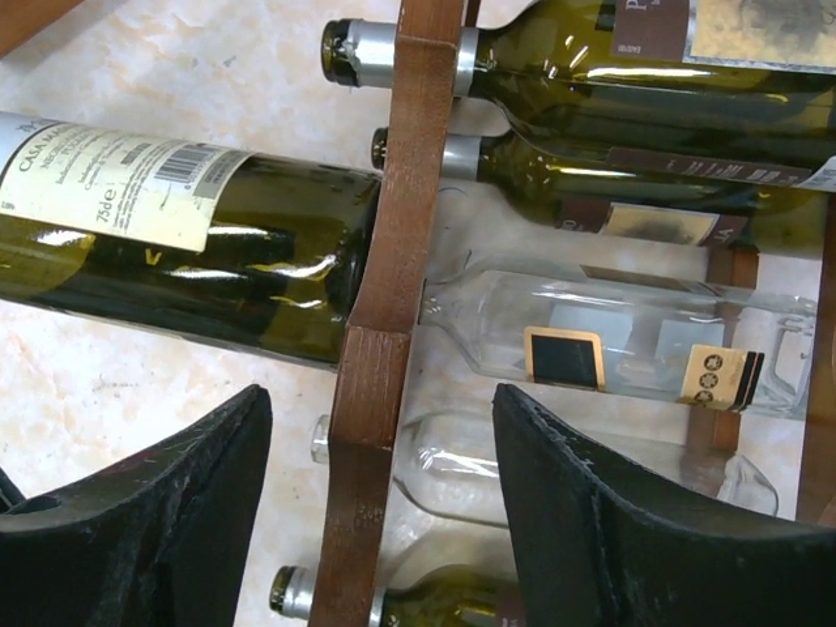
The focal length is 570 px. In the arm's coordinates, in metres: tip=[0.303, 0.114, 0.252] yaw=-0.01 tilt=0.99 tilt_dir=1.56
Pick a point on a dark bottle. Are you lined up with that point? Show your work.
Dark bottle: pixel (195, 241)
Going straight down, the gripper lands at: (382, 395)
Offset right in the image: about -0.060 m
Offset up in the image: about 0.047 m
Image right, in the arm's axes = (cos(yaw), sin(yaw)) = (cos(-0.01), sin(-0.01)) = (1.000, -0.010)
Image up, in the arm's axes = (-sin(yaw), cos(yaw)) = (0.010, 1.000)
Move = offset right * image right + offset up * image up = -0.060 * (1.000, -0.010) + 0.047 * (0.010, 1.000) = (-0.060, 0.048) m
Target = tip + move = (0.303, 0.114) + (-0.060, 0.048) = (0.243, 0.162) m
Distance to move = sqrt((-0.060)^2 + 0.048^2) = 0.077 m
Lined up (within 0.02 m)? 0.077 >= 0.02, so no
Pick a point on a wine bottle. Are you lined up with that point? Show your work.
Wine bottle: pixel (444, 453)
Going straight down, the gripper lands at: (382, 395)
Offset right in the image: about 0.037 m
Offset up in the image: about -0.041 m
Image right, in the arm's axes = (cos(yaw), sin(yaw)) = (cos(-0.01), sin(-0.01)) = (1.000, -0.010)
Image up, in the arm's axes = (-sin(yaw), cos(yaw)) = (0.010, 1.000)
Move = offset right * image right + offset up * image up = 0.037 * (1.000, -0.010) + (-0.041) * (0.010, 1.000) = (0.037, -0.041) m
Target = tip + move = (0.303, 0.114) + (0.037, -0.041) = (0.340, 0.073) m
Distance to move = sqrt(0.037^2 + (-0.041)^2) = 0.055 m
Lined up (within 0.02 m)? 0.055 >= 0.02, so no
